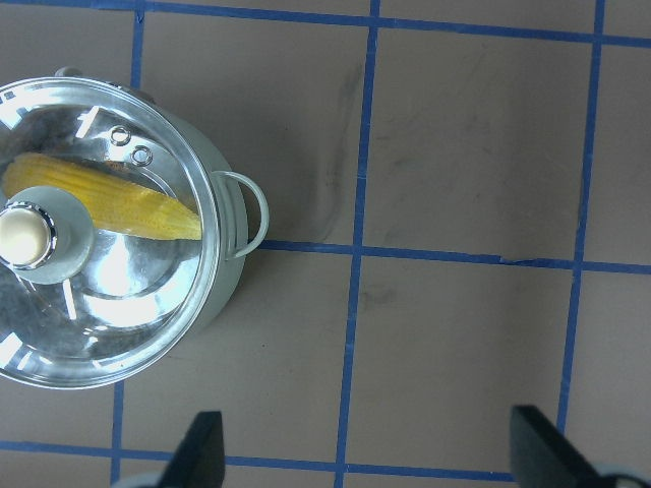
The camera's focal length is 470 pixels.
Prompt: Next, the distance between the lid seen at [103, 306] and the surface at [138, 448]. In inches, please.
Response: 7.3

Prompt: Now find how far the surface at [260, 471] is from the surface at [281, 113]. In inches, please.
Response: 15.3

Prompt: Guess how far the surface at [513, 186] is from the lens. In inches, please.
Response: 19.7

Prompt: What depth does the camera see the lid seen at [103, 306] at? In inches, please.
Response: 17.0

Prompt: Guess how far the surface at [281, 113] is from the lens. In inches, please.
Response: 19.4

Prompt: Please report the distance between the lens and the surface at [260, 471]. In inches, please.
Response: 20.3

